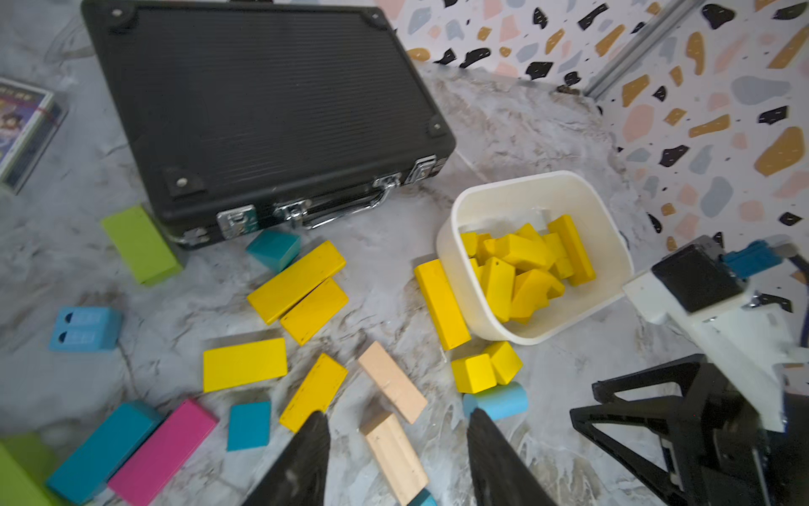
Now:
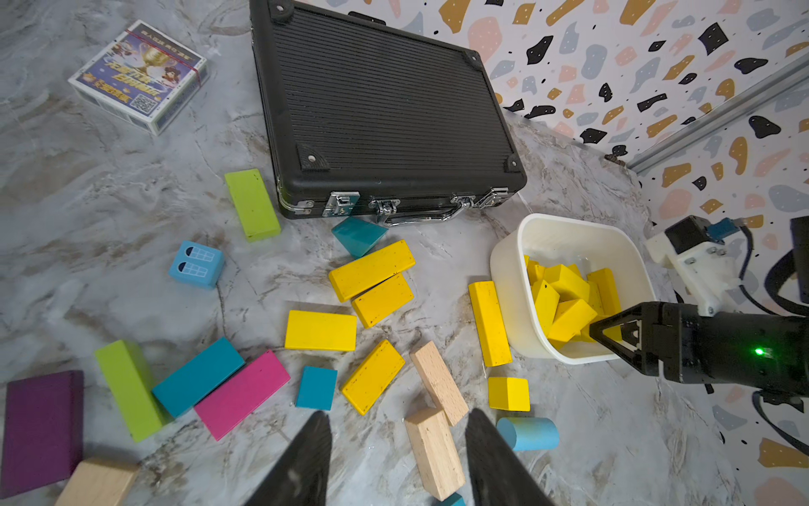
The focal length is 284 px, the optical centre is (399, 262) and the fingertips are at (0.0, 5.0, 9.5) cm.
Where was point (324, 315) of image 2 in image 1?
[245, 345]
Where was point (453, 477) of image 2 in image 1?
[413, 479]
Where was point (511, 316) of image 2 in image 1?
[460, 294]
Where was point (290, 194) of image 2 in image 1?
[170, 227]
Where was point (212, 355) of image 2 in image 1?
[115, 423]
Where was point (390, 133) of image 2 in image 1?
[282, 128]
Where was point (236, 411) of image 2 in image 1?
[160, 473]
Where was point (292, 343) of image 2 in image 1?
[212, 385]
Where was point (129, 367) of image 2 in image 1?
[10, 467]
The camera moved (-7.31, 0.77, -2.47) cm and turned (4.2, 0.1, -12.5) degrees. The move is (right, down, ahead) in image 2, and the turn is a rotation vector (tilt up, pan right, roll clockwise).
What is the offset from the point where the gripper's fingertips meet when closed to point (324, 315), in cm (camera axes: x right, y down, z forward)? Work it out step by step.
Same point in image 1: (245, 345)
Lens distortion: small
With the camera's turn undone = (245, 345) rotated by (-4.2, -0.1, 12.5) degrees = (224, 332)
Parallax in x = 224 − 324 = -100 px
Pixels from centre = 224 − 399 = -175 px
Depth = (focal length × move right − pixels from centre × move ahead) / parallax = (284 × (-7.31) − (-175) × (-2.47)) / (-100) = (-2076.04 − 432.25) / (-100) = -2508.29 / (-100) = 25.1 cm
Right of the camera ≈ -6.7 cm
Down from the camera ≈ 4.3 cm
From the fingertips = (right, down, depth) − fingertips = (-6.7, 4.3, 25.1) − (0.0, 5.0, 9.5) = (-6.7, -0.7, 15.6) cm
Between the fingers? no
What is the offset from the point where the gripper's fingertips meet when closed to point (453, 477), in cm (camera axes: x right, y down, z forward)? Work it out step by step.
Same point in image 1: (413, 479)
Lens distortion: small
With the camera's turn undone = (413, 479) rotated by (-4.2, -0.1, 12.5) degrees = (361, 512)
Parallax in x = 361 − 453 = -92 px
Pixels from centre = 361 − 399 = -38 px
Depth = (focal length × move right − pixels from centre × move ahead) / parallax = (284 × (-7.31) − (-38) × (-2.47)) / (-92) = (-2076.04 − 93.86) / (-92) = -2169.9 / (-92) = 23.6 cm
Right of the camera ≈ 4.5 cm
Down from the camera ≈ 16.7 cm
From the fingertips = (right, down, depth) − fingertips = (4.5, 16.7, 23.6) − (0.0, 5.0, 9.5) = (4.5, 11.7, 14.1) cm
Between the fingers? no
